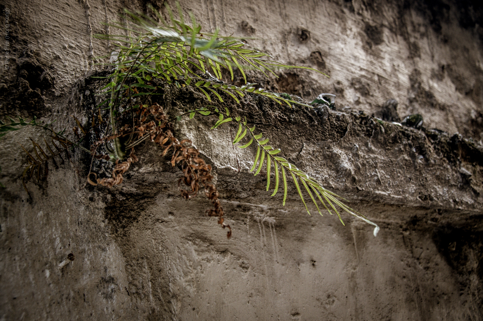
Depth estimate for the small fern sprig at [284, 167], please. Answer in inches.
16.3 inches
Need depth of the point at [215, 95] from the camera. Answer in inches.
17.3 inches
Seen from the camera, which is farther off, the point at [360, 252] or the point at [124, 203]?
the point at [360, 252]
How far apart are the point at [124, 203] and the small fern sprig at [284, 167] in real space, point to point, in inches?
8.3 inches
